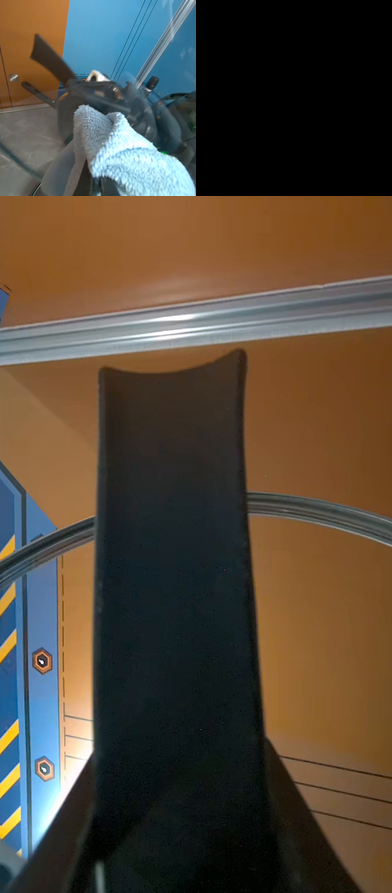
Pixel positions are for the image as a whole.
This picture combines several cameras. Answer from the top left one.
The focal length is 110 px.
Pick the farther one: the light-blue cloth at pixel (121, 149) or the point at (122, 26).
The point at (122, 26)
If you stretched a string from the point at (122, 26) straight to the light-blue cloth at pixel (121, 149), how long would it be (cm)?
56.2 cm
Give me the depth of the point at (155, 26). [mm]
597 mm
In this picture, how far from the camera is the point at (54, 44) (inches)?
16.4 in
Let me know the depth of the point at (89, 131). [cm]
8.0 cm
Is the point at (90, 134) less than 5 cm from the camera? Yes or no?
No
